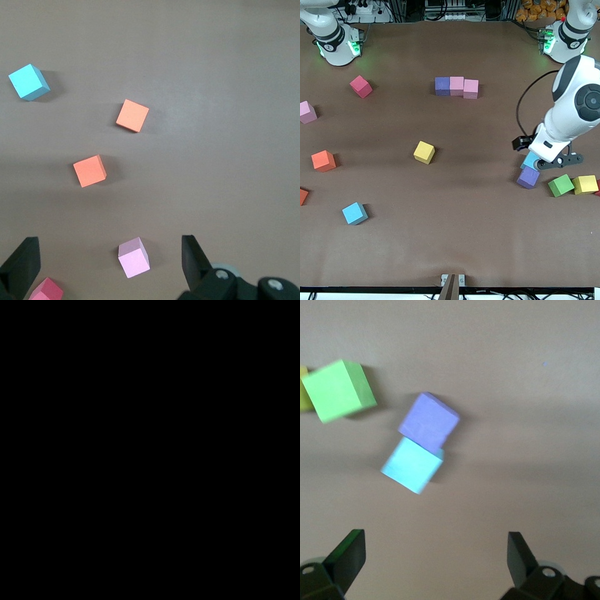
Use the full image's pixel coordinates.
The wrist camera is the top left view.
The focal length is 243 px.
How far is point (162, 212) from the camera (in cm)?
64.0
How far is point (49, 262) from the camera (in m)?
0.647
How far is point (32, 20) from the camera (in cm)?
60.2
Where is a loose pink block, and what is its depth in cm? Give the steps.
Position in the image: (133, 257)
Opposite edges: (126, 242), (140, 273)
Apparent size = √((140 − 126)² + (273 − 242)²) = 34 px
Actual size ≈ 8.3 cm
Distance from the camera = focal length × actual size ÷ apparent size = 243 × 8.3 ÷ 34 = 59.3 cm
